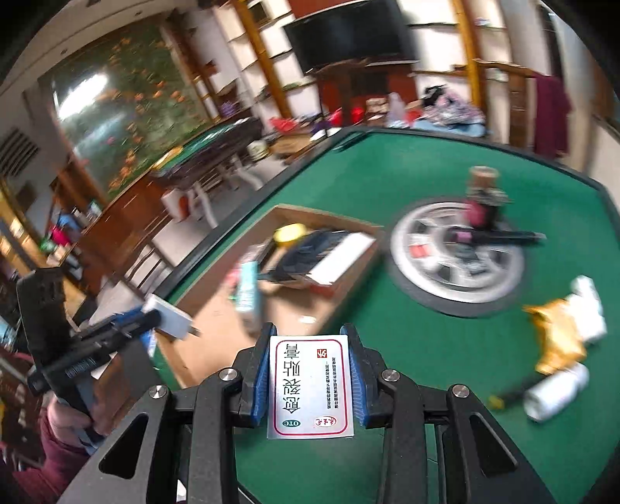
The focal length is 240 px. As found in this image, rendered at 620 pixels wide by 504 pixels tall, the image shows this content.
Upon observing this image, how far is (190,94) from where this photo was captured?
2219mm

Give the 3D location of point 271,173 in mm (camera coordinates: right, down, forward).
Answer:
(-380, -1027, 2424)

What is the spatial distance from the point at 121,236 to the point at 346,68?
272.8 cm

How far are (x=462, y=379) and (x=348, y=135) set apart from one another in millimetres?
683

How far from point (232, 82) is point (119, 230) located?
94.69 inches

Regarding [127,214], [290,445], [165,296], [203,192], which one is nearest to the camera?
[290,445]

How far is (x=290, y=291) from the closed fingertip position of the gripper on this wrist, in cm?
17.8

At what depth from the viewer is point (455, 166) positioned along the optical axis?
15.31 inches

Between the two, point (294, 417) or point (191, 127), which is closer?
point (294, 417)

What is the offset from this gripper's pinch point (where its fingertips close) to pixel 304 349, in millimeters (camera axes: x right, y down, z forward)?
(-2, -2, -31)

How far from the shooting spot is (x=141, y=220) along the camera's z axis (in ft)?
7.556

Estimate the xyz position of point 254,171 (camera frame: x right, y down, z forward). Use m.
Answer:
(-0.624, -1.155, 2.648)

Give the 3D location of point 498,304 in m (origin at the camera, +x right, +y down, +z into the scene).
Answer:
(0.215, 0.041, 0.200)

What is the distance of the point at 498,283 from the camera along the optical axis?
0.705ft

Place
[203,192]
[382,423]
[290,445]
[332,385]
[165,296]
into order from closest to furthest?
1. [382,423]
2. [332,385]
3. [290,445]
4. [165,296]
5. [203,192]

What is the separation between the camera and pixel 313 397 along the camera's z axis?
85 mm

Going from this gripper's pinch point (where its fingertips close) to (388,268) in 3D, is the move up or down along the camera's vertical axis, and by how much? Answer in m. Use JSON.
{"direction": "up", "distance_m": 0.036}

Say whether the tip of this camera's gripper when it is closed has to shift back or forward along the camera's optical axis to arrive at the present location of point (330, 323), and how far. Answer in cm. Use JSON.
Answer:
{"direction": "forward", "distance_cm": 12.6}

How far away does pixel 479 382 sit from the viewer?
0.163 m

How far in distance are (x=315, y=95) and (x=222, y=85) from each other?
1.484m

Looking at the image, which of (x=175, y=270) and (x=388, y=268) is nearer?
(x=388, y=268)

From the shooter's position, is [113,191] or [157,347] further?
[113,191]

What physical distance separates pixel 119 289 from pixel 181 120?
217.3 cm

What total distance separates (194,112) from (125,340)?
10.931 feet

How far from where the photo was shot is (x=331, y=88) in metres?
1.936

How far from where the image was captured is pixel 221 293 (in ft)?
1.133

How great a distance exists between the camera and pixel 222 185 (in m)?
2.611
